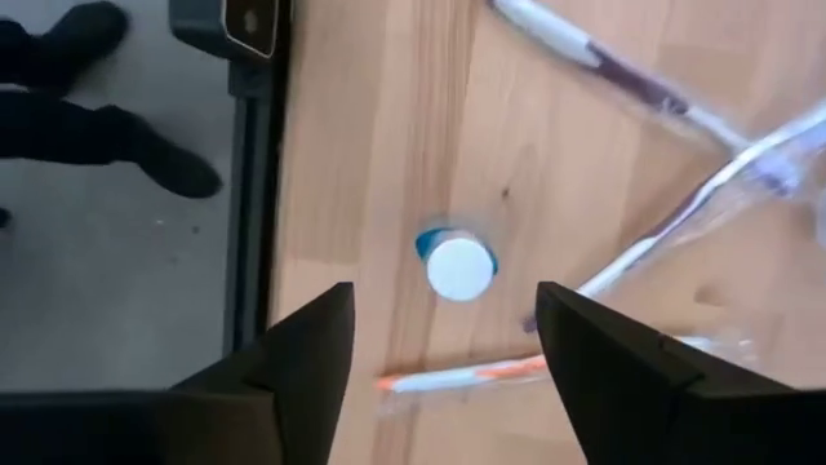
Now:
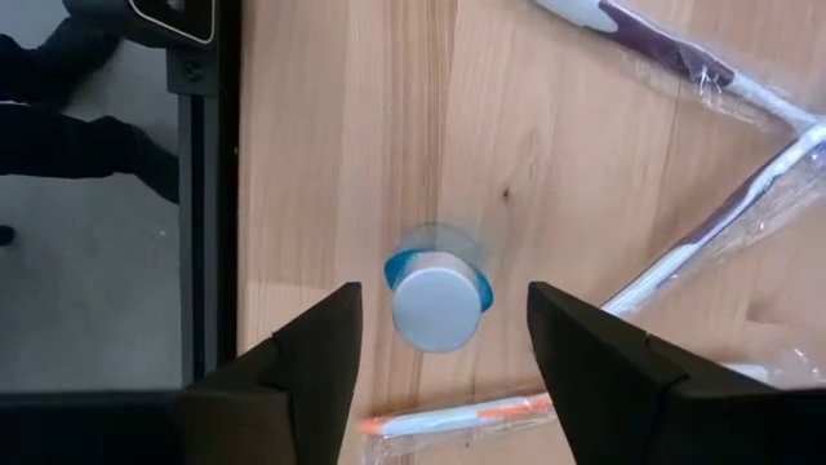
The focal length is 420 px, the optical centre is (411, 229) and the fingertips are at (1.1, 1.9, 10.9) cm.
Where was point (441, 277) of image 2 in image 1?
[464, 247]
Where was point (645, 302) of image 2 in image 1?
[616, 283]
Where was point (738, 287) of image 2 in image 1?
[688, 273]
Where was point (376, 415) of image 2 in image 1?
[389, 374]
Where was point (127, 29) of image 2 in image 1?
[209, 46]
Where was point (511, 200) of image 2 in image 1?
[510, 199]
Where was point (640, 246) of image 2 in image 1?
[612, 237]
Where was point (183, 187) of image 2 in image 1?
[232, 177]
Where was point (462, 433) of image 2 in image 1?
[461, 390]
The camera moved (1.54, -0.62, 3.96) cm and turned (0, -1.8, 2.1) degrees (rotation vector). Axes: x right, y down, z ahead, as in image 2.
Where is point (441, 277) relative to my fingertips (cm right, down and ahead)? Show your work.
In image 1: (464, 247)
Lens distortion: small
With the camera's turn undone = (464, 247) rotated by (0, 1.8, -2.1) degrees = (478, 245)
Parallax in x = 478 - 441 = 37 px
Pixels from centre = 478 - 411 = 67 px
Depth = (focal length * move right - pixels from centre * move ahead) / parallax = (420 * 1.54 - 67 * 3.96) / 37 = (646.8 - 265.32) / 37 = 381.48 / 37 = 10.3 cm
Right of the camera = (x - centre x) * depth / focal length = (441 - 411) * 10.3 / 420 = 0.7 cm
Down from the camera = (y - centre y) * depth / focal length = (277 - 229) * 10.3 / 420 = 1.2 cm
From the fingertips = (right, down, depth) - fingertips = (0.7, 1.2, 10.3) - (1.1, 1.9, 10.9) = (-0.4, -0.7, -0.6) cm
Between the fingers? yes
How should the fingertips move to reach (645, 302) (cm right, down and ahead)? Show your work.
In image 1: (616, 283)
Lens distortion: small
With the camera's turn undone = (616, 283) rotated by (0, 1.8, -2.1) degrees = (634, 276)
Parallax in y = 276 - 302 = -26 px
Pixels from centre = 276 - 229 = 47 px
Depth = (focal length * move down - pixels from centre * move ahead) / parallax = (420 * (-0.62) - 47 * 3.96) / (-26) = (-260.4 - 186.12) / (-26) = -446.52 / (-26) = 17.2 cm
Right of the camera = (x - centre x) * depth / focal length = (645 - 411) * 17.2 / 420 = 9.6 cm
Down from the camera = (y - centre y) * depth / focal length = (302 - 229) * 17.2 / 420 = 3.0 cm
From the fingertips = (right, down, depth) - fingertips = (9.6, 3.0, 17.2) - (1.1, 1.9, 10.9) = (8.5, 1.1, 6.3) cm
Between the fingers? no
